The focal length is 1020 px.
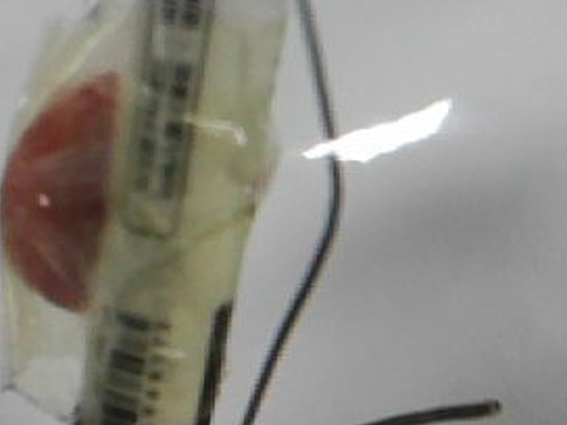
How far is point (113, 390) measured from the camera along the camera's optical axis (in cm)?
10.4

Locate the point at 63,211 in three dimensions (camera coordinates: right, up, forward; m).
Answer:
(-0.023, 0.000, 0.107)

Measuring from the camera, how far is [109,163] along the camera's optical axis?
10.1cm

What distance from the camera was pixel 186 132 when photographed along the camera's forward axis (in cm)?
9.6

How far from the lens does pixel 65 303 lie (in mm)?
110

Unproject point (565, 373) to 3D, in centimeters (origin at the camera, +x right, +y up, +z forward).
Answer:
(7.4, -4.3, 28.8)

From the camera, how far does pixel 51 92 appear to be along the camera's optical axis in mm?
110

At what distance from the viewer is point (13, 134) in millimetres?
123

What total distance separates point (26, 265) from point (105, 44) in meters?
0.026

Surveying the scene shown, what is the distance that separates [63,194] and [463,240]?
179 millimetres

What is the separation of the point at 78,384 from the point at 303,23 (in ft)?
0.505

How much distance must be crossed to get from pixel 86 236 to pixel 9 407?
0.117 metres

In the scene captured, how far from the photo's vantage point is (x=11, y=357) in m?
0.125

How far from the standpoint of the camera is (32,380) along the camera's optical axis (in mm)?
121

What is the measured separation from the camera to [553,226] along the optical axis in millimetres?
291

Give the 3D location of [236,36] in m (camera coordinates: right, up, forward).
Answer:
(-0.004, 0.016, 0.094)
